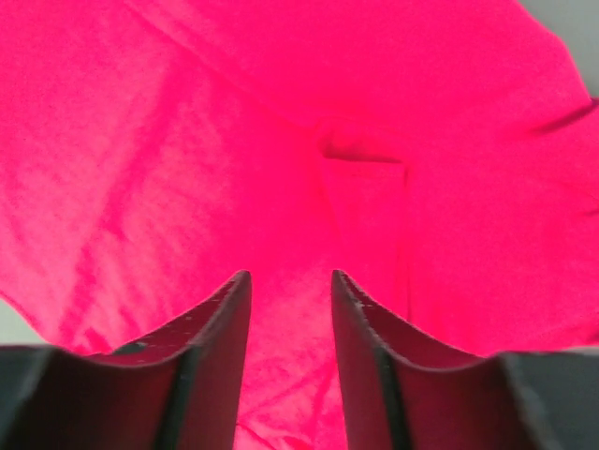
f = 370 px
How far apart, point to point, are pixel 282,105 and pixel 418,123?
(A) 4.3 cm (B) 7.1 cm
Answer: (B) 7.1 cm
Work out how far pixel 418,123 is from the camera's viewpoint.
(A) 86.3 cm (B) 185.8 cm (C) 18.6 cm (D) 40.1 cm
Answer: (C) 18.6 cm
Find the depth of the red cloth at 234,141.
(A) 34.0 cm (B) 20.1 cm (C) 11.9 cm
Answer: (B) 20.1 cm
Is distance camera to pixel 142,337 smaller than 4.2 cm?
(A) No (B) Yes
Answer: (A) No
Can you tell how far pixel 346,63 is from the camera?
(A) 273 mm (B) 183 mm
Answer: (B) 183 mm
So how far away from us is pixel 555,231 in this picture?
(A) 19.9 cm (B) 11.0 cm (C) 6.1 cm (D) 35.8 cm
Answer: (A) 19.9 cm
